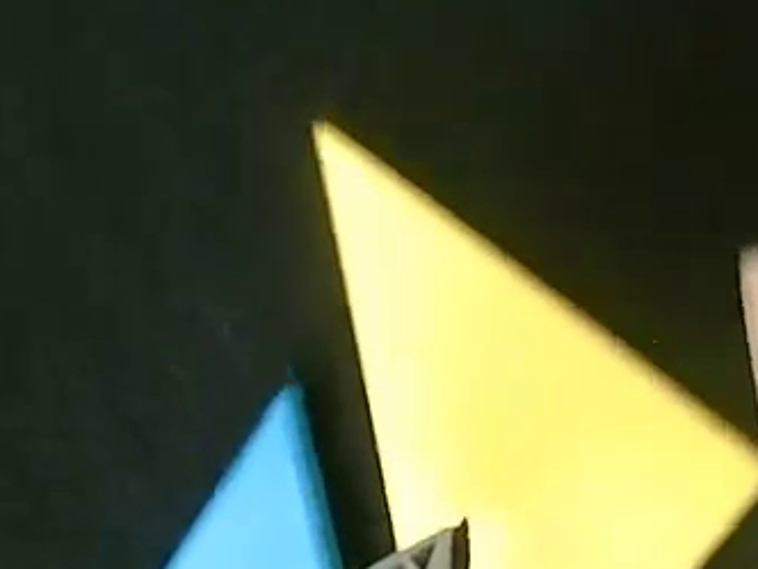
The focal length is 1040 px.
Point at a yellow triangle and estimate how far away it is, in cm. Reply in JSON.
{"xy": [501, 462], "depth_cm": 13.6}
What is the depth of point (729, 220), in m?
0.13
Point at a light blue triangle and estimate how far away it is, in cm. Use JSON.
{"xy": [236, 556], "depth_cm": 13.9}
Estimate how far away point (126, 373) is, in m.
0.13
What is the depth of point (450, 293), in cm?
13.1
